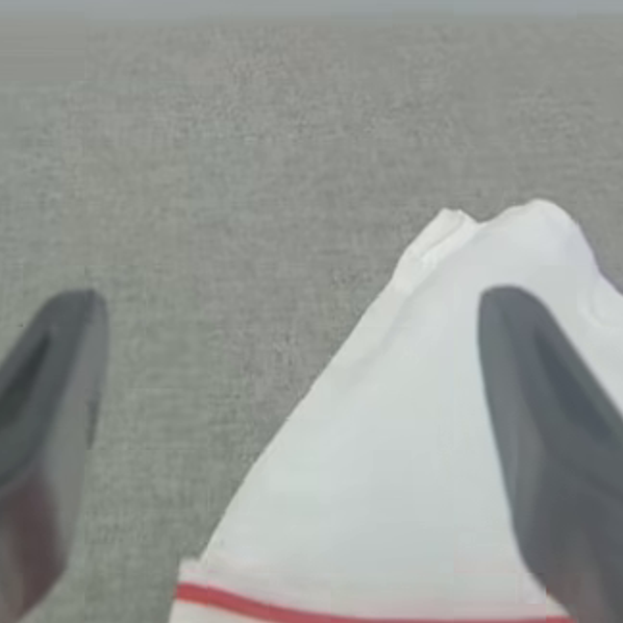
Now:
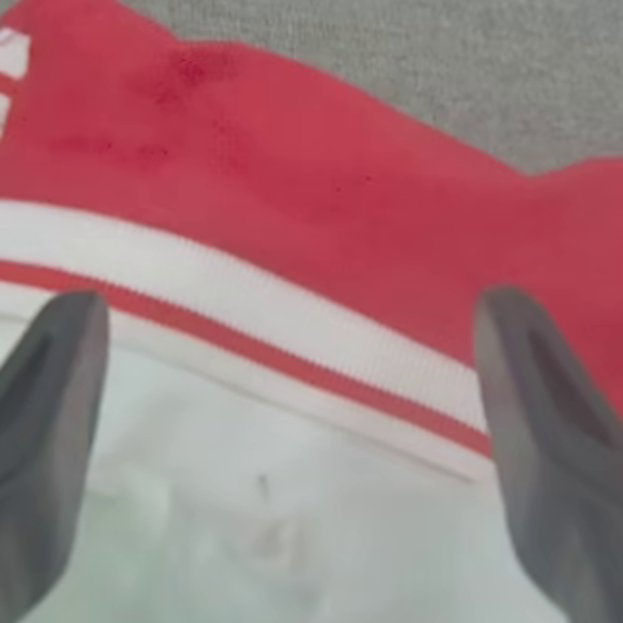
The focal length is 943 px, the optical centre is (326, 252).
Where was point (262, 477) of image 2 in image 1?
out of view
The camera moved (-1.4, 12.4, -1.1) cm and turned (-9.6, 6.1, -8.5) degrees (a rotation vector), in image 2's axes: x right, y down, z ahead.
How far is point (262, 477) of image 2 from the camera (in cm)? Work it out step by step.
Match in image 1: out of view, so can't triangulate
Depth ≈ 14.4 cm
